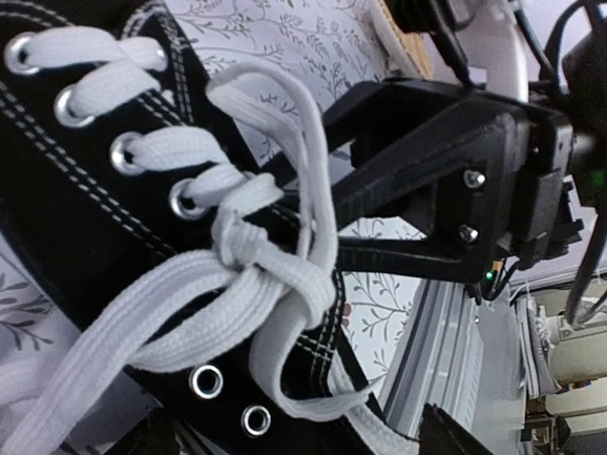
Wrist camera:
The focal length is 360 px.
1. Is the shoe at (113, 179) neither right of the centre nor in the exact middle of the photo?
yes
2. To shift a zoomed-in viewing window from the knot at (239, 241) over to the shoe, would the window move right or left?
left
